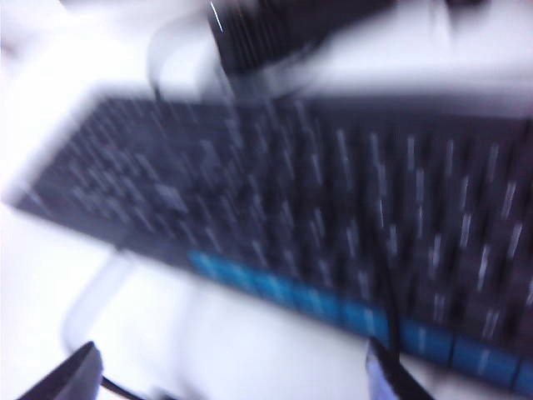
Measured at the fingertips, my distance to the keyboard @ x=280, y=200 is 12.9 centimetres.
